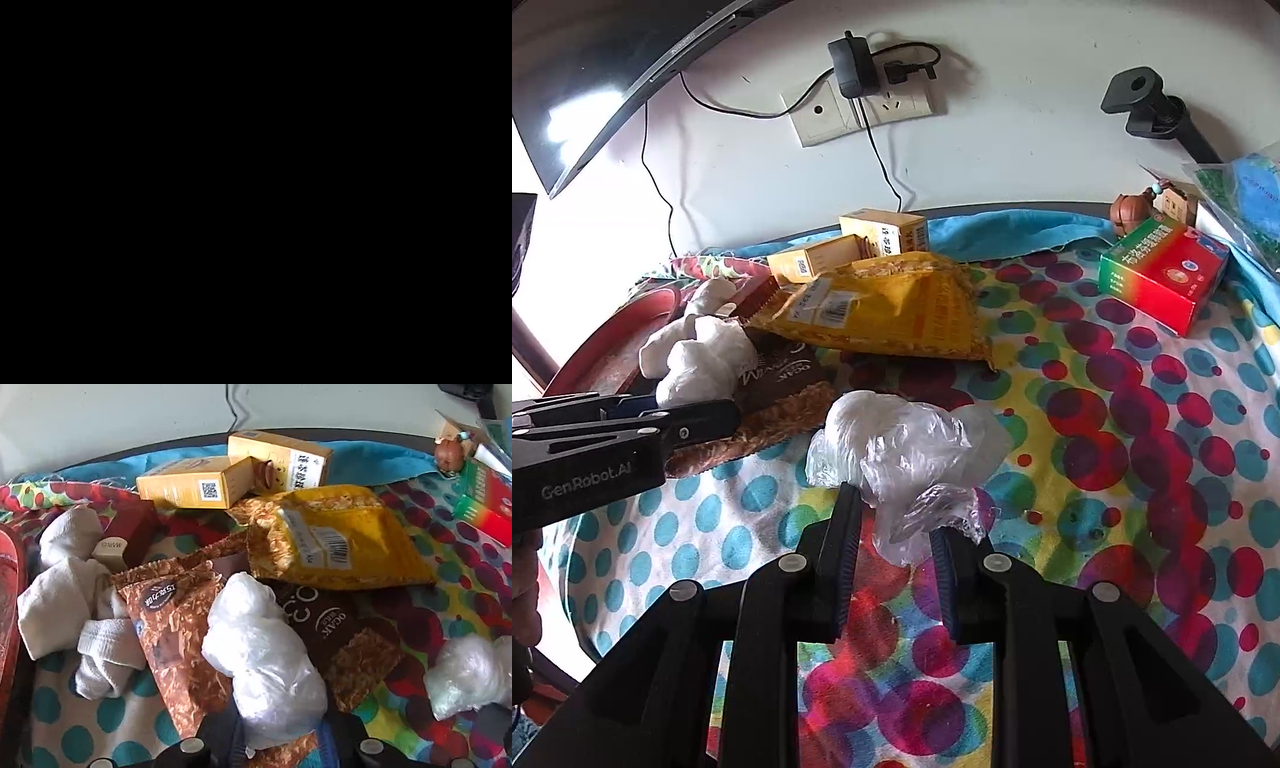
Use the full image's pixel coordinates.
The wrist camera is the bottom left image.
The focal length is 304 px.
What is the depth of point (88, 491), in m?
0.246
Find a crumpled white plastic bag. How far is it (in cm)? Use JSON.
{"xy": [261, 656], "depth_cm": 10.3}
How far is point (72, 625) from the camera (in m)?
0.150
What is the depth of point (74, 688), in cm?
16.2
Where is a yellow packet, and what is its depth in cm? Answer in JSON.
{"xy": [345, 542], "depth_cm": 17.1}
